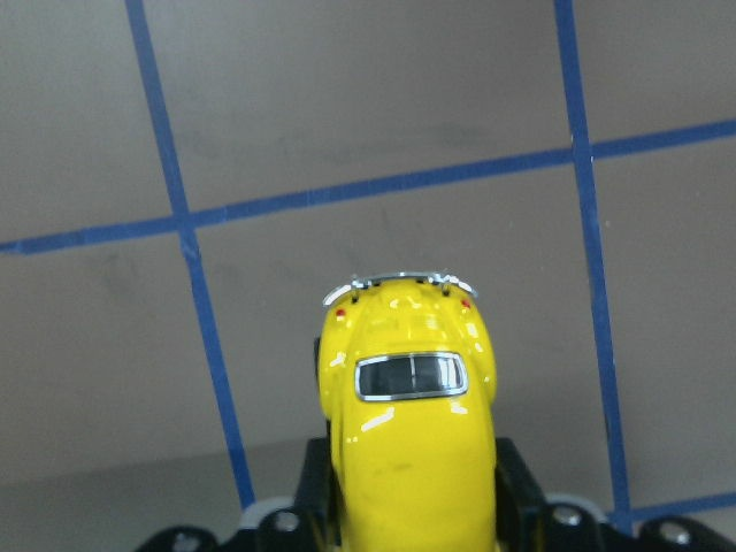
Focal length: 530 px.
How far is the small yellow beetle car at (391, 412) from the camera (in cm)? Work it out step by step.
Real span: about 4.2 cm
Opposite edges: (325, 413), (489, 411)
Span in the image = sqrt((489 - 325)^2 + (413 - 411)^2) = 164 px
Depth = focal length * real span / span in the image = 530 * 4.2 / 164 = 13.6 cm
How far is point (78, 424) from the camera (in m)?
0.346
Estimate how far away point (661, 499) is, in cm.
34.1
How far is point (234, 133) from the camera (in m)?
0.314
